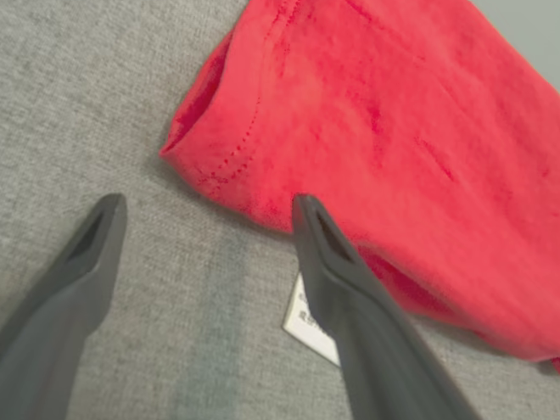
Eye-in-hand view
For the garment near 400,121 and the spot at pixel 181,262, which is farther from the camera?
The garment near 400,121

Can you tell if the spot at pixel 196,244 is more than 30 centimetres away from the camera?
No

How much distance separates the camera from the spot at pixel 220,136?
10.8 centimetres

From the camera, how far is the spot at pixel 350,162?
14.7 centimetres

